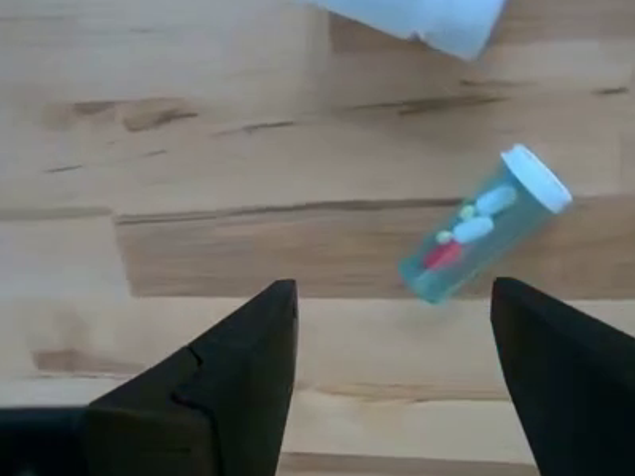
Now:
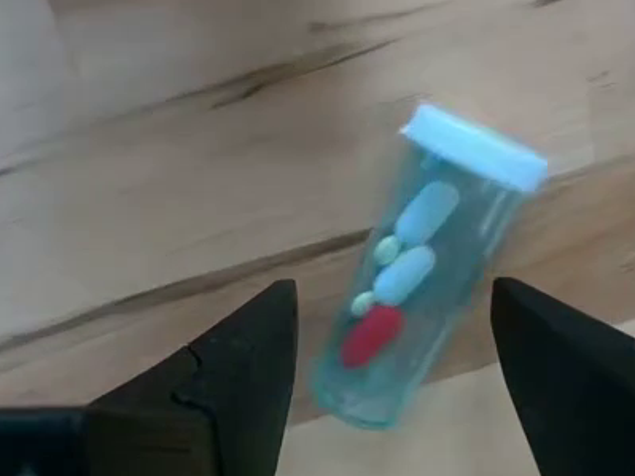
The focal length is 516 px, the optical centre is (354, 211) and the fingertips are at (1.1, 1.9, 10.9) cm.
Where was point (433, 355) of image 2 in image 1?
[469, 279]
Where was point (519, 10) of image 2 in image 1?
[586, 95]
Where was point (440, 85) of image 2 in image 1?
[530, 127]
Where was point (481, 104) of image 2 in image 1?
[551, 142]
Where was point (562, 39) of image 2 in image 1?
[610, 116]
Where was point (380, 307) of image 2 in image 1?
[453, 242]
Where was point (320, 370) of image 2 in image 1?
[409, 269]
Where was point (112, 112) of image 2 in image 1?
[348, 105]
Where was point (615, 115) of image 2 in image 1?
out of view
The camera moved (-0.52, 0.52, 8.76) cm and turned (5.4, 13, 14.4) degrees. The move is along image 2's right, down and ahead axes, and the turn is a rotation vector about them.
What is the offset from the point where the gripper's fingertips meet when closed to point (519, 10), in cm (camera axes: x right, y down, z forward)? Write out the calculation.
Match in image 1: (586, 95)
Lens distortion: small
Corrected for the turn = (586, 95) rotated by (-5.4, -13, -14.4) degrees = (428, 115)
Disparity in y = 115 - 10 = 105 px
Pixels from centre = 115 - 211 = -96 px
Depth = (focal length * move down - pixels from centre * move ahead) / disparity = (516 * 0.52 - (-96) * 8.76) / 105 = (268.32 - (-840.96)) / 105 = 1109.28 / 105 = 10.6 cm
Right of the camera = (x - centre x) * depth / focal length = (519 - 354) * 10.6 / 516 = 3.4 cm
Down from the camera = (y - centre y) * depth / focal length = (10 - 211) * 10.6 / 516 = -4.1 cm
From the fingertips = (right, down, depth) - fingertips = (3.4, -4.1, 10.6) - (1.1, 1.9, 10.9) = (2.3, -6.0, -0.3) cm
Is that point where the fingertips would close? no
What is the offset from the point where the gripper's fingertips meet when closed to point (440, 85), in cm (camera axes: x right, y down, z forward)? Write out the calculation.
Match in image 1: (530, 127)
Lens distortion: small
Corrected for the turn = (530, 127) rotated by (-5.4, -13, -14.4) degrees = (388, 154)
Disparity in y = 154 - 85 = 69 px
Pixels from centre = 154 - 211 = -57 px
Depth = (focal length * move down - pixels from centre * move ahead) / disparity = (516 * 0.52 - (-57) * 8.76) / 69 = (268.32 - (-499.32)) / 69 = 767.64 / 69 = 11.1 cm
Right of the camera = (x - centre x) * depth / focal length = (440 - 354) * 11.1 / 516 = 1.9 cm
Down from the camera = (y - centre y) * depth / focal length = (85 - 211) * 11.1 / 516 = -2.7 cm
From the fingertips = (right, down, depth) - fingertips = (1.9, -2.7, 11.1) - (1.1, 1.9, 10.9) = (0.8, -4.6, 0.2) cm
Is that point where the fingertips would close? no
